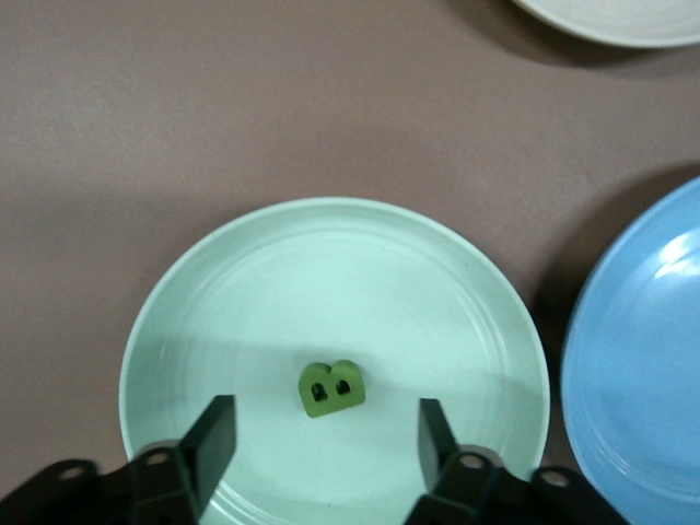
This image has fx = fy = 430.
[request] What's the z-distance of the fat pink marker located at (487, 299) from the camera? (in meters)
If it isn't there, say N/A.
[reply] N/A
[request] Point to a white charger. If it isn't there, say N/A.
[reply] N/A
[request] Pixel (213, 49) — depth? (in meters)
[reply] I'd say 0.196 m.
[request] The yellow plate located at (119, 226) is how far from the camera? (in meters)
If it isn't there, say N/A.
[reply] N/A
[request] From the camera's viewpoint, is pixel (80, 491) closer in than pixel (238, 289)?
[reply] Yes
